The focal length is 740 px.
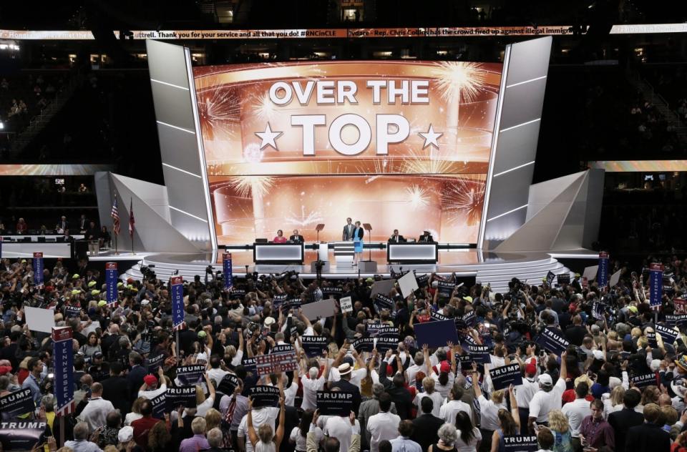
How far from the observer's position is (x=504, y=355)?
32.3ft

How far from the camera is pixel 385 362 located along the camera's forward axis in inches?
387

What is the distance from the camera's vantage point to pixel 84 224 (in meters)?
34.7

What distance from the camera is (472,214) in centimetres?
3123

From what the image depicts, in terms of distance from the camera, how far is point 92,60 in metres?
44.5

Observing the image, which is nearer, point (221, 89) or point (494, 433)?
point (494, 433)

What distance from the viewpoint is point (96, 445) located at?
7.29m

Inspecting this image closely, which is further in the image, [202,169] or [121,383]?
[202,169]

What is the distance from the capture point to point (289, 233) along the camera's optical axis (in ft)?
104

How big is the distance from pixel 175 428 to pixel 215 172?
2284 cm

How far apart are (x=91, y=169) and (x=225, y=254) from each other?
18.1 metres

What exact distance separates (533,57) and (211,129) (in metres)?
13.1

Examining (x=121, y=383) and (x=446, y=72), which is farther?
(x=446, y=72)

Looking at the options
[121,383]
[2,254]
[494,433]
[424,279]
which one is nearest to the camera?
[494,433]

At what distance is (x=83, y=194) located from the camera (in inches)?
1508

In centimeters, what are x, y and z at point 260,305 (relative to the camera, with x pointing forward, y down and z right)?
(1578, 170, -176)

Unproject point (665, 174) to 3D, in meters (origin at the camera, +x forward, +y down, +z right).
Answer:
(39.31, -2.71, 17.08)

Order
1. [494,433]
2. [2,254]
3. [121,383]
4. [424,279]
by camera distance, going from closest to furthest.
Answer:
[494,433]
[121,383]
[424,279]
[2,254]

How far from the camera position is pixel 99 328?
1252 centimetres

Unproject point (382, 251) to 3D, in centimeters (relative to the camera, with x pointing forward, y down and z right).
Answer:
(3083, 106, 162)

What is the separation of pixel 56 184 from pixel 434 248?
941 inches

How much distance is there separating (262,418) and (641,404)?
413 centimetres

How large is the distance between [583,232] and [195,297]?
18839mm
